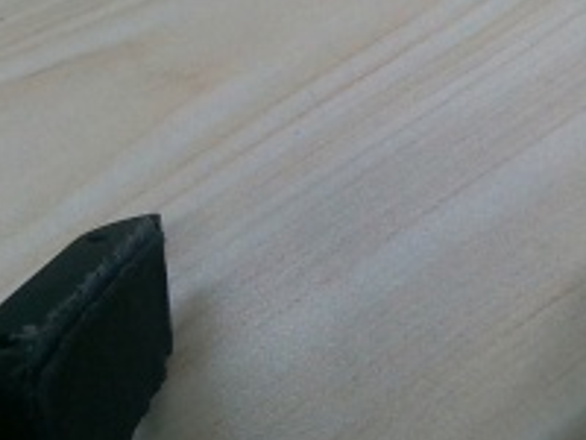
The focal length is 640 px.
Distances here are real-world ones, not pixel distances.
The spot at pixel x=314, y=154 from the spot at pixel x=227, y=42, distance? Tell me briefly.
=> ~3.5 centimetres
Which is closest to the camera between the spot at pixel x=355, y=259 and the spot at pixel x=13, y=344? Tell me briefly.
=> The spot at pixel x=13, y=344.
Estimate the distance between the camera and the spot at pixel x=83, y=420. Tell me briefly.
=> 7.2 centimetres, roughly.
